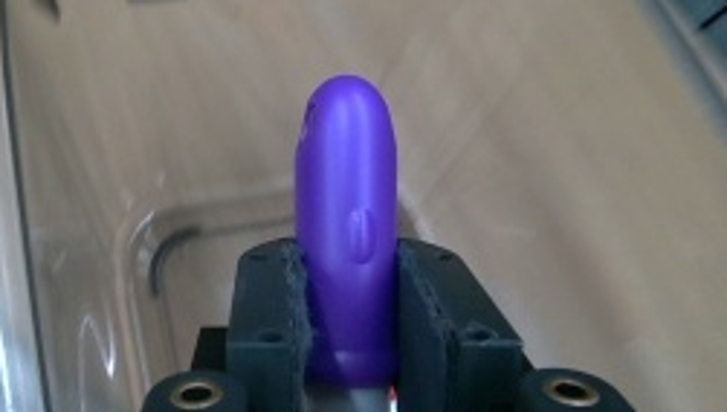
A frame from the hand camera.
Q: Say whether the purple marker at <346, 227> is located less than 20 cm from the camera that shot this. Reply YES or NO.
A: YES
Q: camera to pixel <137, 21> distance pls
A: 16.7 cm
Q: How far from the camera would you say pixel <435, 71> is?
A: 22.2 cm
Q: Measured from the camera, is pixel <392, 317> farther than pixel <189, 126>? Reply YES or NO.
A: NO
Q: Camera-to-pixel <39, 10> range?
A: 13.6 cm
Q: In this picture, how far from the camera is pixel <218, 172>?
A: 25.7 cm
